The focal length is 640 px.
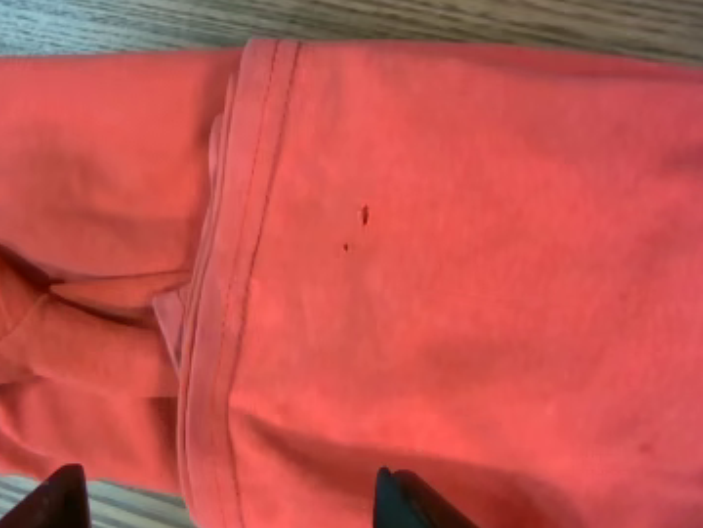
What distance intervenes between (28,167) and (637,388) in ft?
0.658

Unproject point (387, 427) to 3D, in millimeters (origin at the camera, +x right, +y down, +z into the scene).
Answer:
(10, 50, 200)

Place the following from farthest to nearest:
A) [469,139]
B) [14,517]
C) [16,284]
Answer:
[16,284] > [469,139] > [14,517]

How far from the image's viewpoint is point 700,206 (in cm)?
18.7

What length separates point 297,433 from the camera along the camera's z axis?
201mm

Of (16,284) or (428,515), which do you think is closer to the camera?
(428,515)

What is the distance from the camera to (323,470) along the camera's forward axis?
0.201 m

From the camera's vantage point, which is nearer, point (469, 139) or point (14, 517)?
point (14, 517)

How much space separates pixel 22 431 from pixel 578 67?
21.7cm

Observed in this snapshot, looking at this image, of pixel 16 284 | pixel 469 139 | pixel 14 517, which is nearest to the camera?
pixel 14 517

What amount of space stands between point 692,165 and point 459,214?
0.201ft

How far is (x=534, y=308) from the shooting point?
19.3 cm

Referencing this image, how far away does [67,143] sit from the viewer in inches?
7.78

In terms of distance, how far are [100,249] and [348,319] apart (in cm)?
8.6

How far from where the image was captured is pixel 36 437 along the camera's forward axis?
214mm

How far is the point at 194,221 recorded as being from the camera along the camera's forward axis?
0.659 feet

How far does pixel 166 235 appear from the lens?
20.3 cm

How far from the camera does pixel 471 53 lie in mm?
188

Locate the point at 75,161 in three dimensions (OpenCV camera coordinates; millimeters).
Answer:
(-91, -34, 199)

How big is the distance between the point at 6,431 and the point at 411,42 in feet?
0.625

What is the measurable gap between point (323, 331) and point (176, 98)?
0.283 feet

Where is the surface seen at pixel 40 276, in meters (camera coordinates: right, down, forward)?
(-0.109, 0.004, 0.208)
